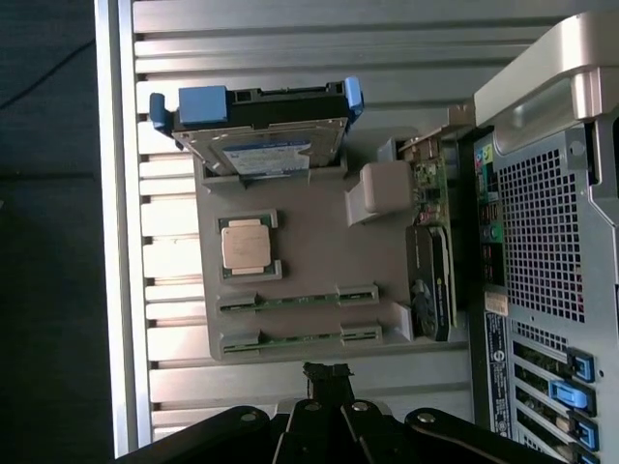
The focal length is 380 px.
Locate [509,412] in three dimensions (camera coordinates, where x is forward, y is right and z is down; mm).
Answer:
(350, 186, 163)

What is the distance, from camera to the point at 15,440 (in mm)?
1191

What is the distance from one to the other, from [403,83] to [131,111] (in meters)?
0.270

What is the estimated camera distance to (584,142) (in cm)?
22.0

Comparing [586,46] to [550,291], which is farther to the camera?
[550,291]

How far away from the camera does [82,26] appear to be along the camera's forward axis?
1247 mm

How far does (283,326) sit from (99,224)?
1074mm

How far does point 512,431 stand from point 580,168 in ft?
0.846

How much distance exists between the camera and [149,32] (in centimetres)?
37.3

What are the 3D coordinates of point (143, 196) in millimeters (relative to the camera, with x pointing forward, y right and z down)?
(369, -161, -39)

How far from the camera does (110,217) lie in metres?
0.366

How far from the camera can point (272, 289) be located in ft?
1.174

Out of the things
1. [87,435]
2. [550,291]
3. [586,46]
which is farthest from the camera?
[87,435]

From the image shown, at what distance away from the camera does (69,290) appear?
3.939 ft

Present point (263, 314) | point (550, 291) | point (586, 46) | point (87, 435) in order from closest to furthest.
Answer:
point (586, 46)
point (550, 291)
point (263, 314)
point (87, 435)

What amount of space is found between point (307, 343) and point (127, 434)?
193mm

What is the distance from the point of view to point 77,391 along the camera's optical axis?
1189 millimetres

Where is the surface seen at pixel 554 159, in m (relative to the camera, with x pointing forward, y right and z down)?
(0.247, 0.161, -0.050)

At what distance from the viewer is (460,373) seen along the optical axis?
0.366 m

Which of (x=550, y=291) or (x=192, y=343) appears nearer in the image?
(x=550, y=291)

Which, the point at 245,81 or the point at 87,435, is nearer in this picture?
the point at 245,81

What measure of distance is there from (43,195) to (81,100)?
1.101 ft

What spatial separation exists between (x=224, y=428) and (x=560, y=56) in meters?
0.255
